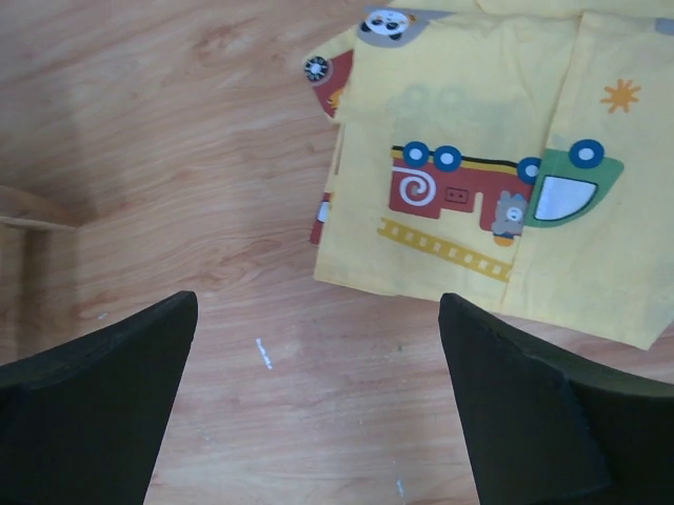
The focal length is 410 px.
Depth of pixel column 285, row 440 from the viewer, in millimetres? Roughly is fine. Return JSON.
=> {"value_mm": 325}
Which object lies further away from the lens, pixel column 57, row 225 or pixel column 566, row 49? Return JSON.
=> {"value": "pixel column 57, row 225"}
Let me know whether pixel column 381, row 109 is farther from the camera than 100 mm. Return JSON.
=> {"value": true}
